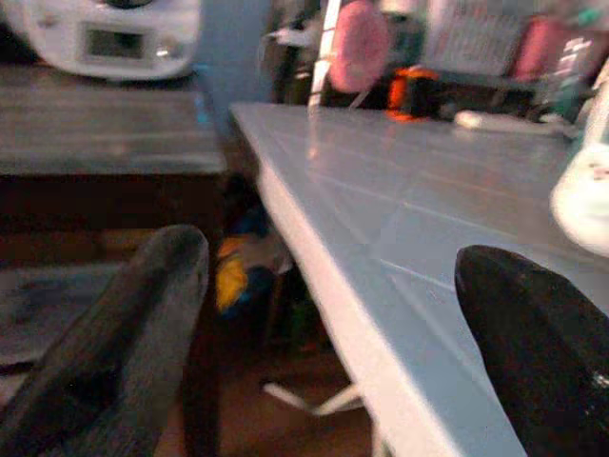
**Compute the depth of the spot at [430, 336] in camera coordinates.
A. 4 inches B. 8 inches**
B.

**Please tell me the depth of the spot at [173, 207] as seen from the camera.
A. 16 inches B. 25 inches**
A.

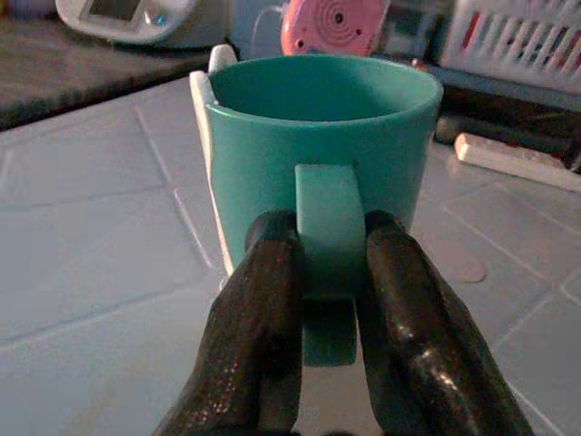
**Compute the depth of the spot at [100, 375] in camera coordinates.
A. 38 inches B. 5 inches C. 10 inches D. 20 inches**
B.

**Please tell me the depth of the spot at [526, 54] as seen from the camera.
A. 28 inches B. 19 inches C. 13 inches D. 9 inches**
B.

